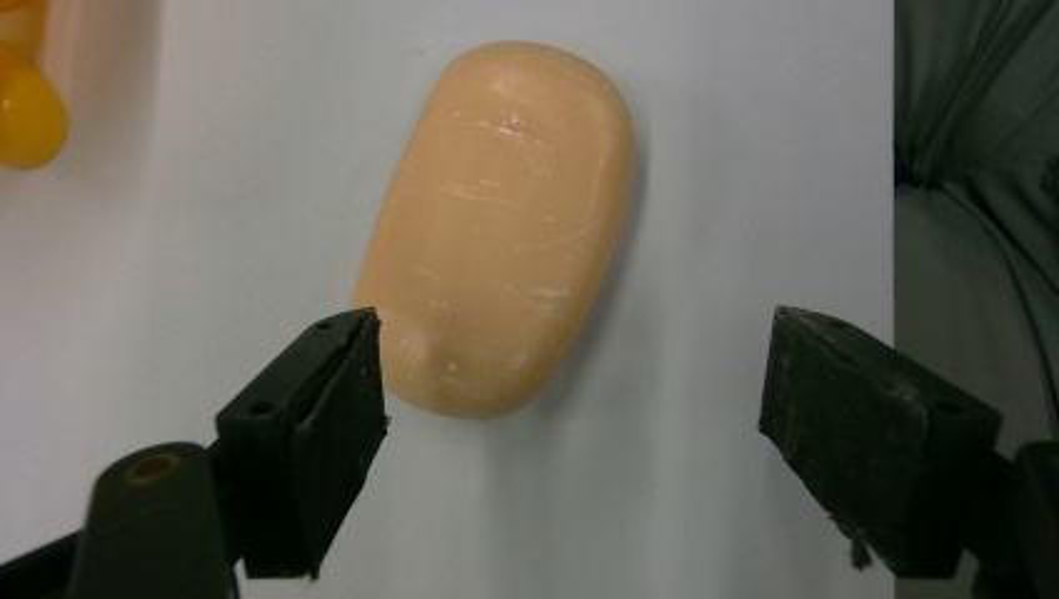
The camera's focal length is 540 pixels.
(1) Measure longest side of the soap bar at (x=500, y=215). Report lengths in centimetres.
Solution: 9.2
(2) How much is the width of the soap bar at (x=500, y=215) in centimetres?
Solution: 5.8
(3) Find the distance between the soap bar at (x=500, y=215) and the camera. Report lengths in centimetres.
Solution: 12.9
